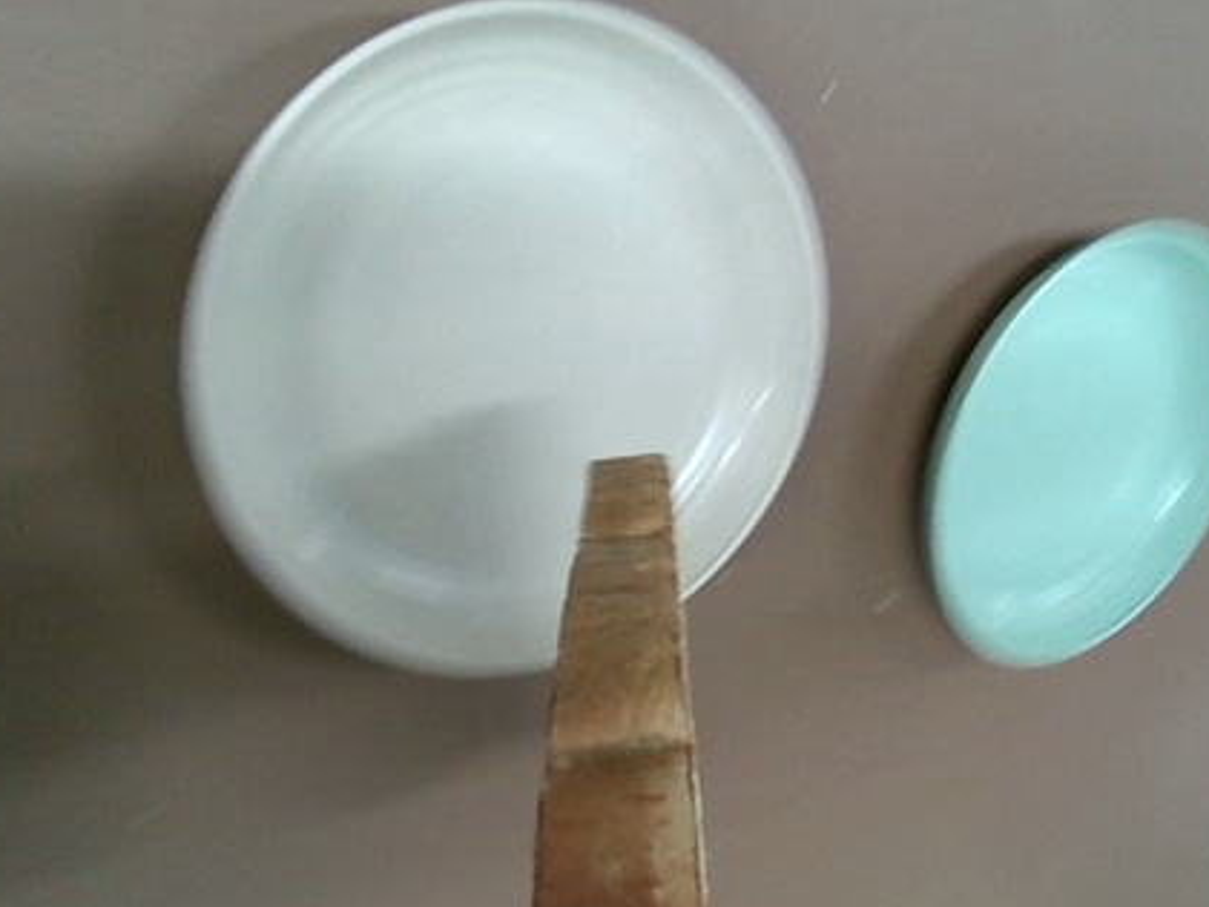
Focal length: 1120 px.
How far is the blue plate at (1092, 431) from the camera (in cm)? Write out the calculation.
Real size: about 20.7 cm
Edge pixels: (993, 660), (1186, 224)
Apparent size = sqrt((1186 - 993)^2 + (660 - 224)^2) = 477 px
Depth = focal length * real size / apparent size = 1120 * 20.7 / 477 = 48.6 cm
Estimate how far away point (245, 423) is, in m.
0.300
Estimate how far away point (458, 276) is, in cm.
32.1
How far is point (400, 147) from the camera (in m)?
0.299
